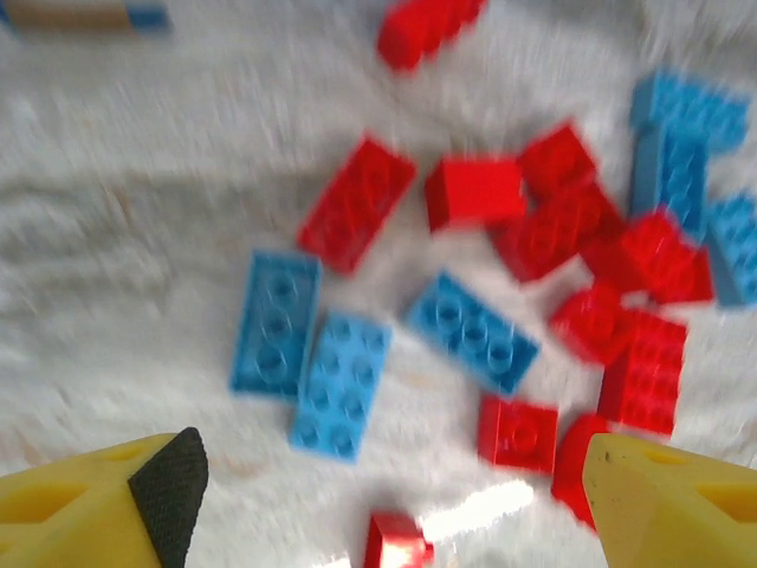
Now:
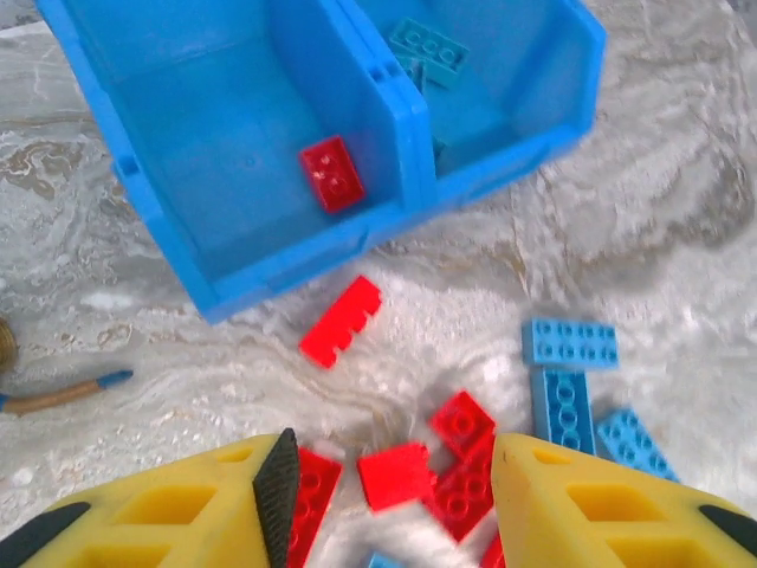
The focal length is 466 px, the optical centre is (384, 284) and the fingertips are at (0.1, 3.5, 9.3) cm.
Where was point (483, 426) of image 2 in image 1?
[583, 169]
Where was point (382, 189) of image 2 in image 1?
out of view
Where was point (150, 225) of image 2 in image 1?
out of view
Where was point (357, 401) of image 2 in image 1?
[435, 119]
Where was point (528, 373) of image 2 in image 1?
[633, 137]
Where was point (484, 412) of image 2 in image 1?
[586, 154]
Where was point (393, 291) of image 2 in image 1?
[494, 7]
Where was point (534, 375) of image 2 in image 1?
[642, 139]
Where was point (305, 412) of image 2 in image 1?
[374, 119]
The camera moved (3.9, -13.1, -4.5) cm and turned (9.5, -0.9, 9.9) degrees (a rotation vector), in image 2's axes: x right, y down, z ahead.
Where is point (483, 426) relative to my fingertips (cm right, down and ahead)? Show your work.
In image 1: (583, 169)
Lens distortion: small
Without the rotation = (583, 169) rotated by (-9.5, 0.9, -9.9) degrees = (569, 216)
Parallax in y = 216 - 426 = -210 px
Pixels from centre = 216 - 284 = -68 px
Depth = (focal length * move down - pixels from centre * move ahead) / parallax = (466 * (-13.1) - (-68) * (-4.5)) / (-210) = (-6104.6 - 306) / (-210) = -6410.6 / (-210) = 30.5 cm
Right of the camera = (x - centre x) * depth / focal length = (483 - 384) * 30.5 / 466 = 6.5 cm
Down from the camera = (y - centre y) * depth / focal length = (426 - 284) * 30.5 / 466 = 9.3 cm
From the fingertips = (right, down, depth) - fingertips = (6.5, 9.3, 30.5) - (0.1, 3.5, 9.3) = (6.4, 5.8, 21.2) cm
Between the fingers? no
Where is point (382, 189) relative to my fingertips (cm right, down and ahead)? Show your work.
In image 1: out of view, so can't triangulate
Estimated depth ≈ 31.8 cm
Right of the camera = (x - centre x) * depth / focal length = (382 - 384) * 31.8 / 466 = -0.1 cm
Down from the camera = (y - centre y) * depth / focal length = (189 - 284) * 31.8 / 466 = -6.5 cm
From the fingertips = (right, down, depth) - fingertips = (-0.1, -6.5, 31.8) - (0.1, 3.5, 9.3) = (-0.2, -10.0, 22.5) cm
Between the fingers? no
